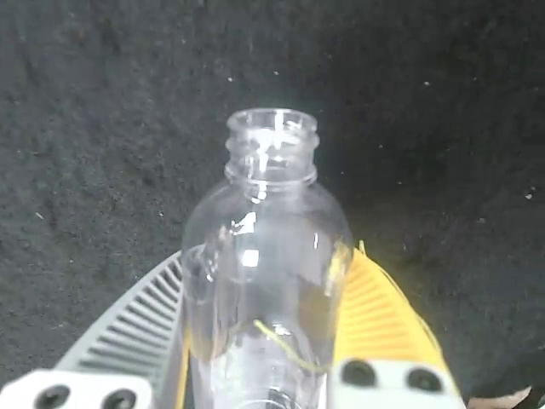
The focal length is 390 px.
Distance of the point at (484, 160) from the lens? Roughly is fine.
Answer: The depth is 13cm.
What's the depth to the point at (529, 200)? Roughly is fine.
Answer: Its depth is about 14cm.
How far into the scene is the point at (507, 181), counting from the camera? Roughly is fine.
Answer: Somewhere near 14cm.
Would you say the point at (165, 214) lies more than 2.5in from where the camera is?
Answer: yep
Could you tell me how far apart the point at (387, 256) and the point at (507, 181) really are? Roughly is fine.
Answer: About 5cm, straight-line.
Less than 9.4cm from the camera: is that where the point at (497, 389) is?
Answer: nope
